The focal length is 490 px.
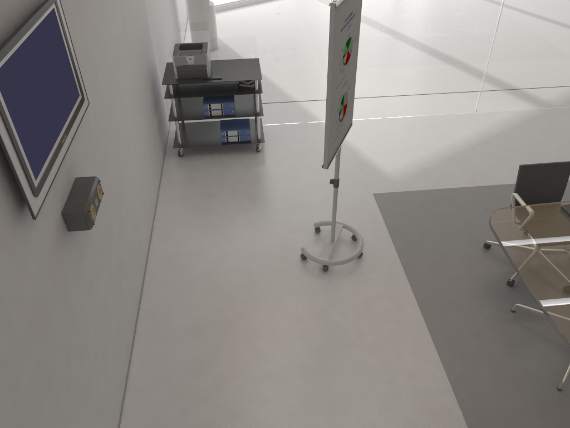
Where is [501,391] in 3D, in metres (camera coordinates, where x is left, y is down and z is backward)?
(-1.38, 1.13, -3.14)

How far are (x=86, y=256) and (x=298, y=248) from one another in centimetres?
197

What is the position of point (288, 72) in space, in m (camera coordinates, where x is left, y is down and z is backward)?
(-0.03, -1.59, -5.55)

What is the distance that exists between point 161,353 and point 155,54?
334 cm

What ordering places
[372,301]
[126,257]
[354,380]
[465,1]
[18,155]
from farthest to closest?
[465,1] > [372,301] > [126,257] > [354,380] > [18,155]

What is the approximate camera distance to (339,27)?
284cm

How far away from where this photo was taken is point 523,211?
3.42 meters

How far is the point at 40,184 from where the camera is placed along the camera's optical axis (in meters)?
1.99

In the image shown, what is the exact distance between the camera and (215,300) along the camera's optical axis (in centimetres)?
377

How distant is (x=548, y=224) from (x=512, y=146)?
2.44 m

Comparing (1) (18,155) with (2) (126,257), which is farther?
(2) (126,257)

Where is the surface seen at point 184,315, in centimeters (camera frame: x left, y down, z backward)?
(75, 75, -367)

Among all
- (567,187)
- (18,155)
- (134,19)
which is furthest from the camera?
(567,187)

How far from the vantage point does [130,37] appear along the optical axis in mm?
4134

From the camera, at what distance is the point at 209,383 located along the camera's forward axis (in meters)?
3.22

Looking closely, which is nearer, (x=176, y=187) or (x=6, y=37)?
(x=6, y=37)

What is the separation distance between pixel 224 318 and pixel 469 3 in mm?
4198

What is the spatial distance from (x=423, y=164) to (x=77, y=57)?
362 cm

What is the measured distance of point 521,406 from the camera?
3.06m

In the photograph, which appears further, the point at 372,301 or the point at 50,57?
the point at 372,301

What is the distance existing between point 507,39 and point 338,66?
11.6 feet

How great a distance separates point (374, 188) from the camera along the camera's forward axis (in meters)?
4.89

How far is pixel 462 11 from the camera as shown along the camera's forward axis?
5.32 m
